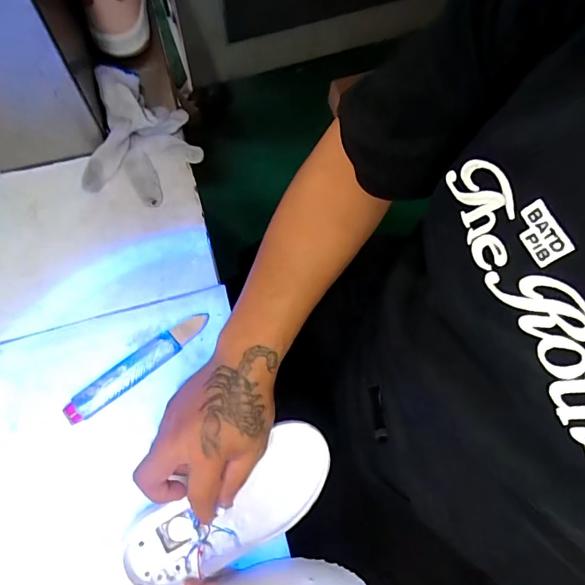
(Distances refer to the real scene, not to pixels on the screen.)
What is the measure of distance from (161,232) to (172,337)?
0.125 m

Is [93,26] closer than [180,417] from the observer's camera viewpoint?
No

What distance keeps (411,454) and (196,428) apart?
0.174 m

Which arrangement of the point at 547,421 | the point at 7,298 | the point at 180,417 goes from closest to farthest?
the point at 547,421 → the point at 180,417 → the point at 7,298

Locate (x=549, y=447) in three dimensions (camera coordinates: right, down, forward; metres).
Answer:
(0.131, 0.080, 0.239)

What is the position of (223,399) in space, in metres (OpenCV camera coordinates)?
(-0.057, 0.088, 0.370)

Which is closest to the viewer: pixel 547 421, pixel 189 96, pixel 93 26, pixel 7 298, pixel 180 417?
pixel 547 421

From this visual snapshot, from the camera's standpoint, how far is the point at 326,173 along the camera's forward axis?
0.385 metres

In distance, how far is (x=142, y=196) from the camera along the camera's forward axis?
51.0cm

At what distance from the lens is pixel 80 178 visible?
50.0cm

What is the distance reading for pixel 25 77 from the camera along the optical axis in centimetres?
41.0

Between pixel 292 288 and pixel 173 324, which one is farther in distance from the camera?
pixel 173 324

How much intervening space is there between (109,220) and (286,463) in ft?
1.065

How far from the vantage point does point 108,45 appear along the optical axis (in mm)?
538

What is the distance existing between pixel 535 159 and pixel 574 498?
0.168 meters

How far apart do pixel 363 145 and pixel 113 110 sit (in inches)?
12.61

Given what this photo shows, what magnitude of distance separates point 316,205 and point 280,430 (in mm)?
212

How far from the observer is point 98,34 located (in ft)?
1.734

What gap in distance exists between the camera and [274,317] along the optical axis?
39.1 centimetres

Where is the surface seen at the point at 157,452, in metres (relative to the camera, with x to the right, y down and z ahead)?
(-0.110, 0.131, 0.364)

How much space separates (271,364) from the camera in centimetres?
38.7

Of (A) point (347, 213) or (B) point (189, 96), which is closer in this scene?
(A) point (347, 213)

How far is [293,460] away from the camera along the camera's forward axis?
426mm
